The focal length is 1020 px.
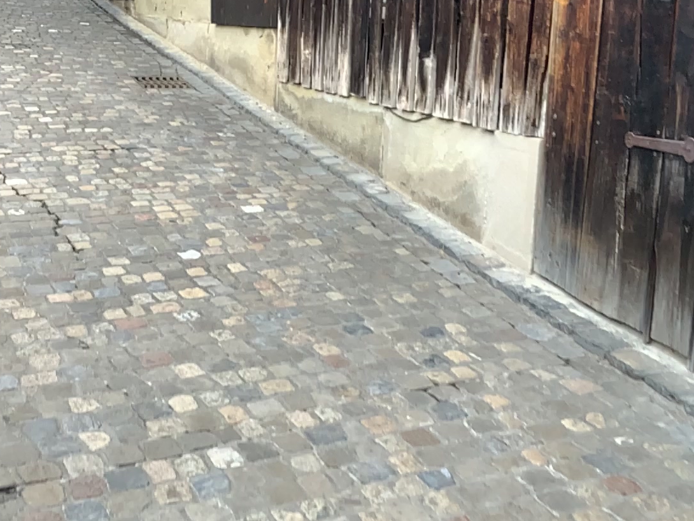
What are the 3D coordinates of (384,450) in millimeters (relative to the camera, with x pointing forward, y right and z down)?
(2776, 99, 508)

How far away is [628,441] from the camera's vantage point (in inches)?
116

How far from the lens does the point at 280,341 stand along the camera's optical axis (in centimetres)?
341

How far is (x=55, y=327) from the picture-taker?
3364 millimetres

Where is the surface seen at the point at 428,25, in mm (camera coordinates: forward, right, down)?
(4765, 378, -1096)

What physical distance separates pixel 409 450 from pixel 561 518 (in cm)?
44

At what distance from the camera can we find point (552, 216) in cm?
396

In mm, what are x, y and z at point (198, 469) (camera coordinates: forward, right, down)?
(2602, -378, 534)

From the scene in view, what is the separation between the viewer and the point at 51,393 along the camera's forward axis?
9.56ft

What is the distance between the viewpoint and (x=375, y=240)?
452 cm

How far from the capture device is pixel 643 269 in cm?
352

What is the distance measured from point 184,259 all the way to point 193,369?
1010mm

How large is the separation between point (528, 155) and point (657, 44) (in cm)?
84

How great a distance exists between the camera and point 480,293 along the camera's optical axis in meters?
4.00

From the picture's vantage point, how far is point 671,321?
3.42 m
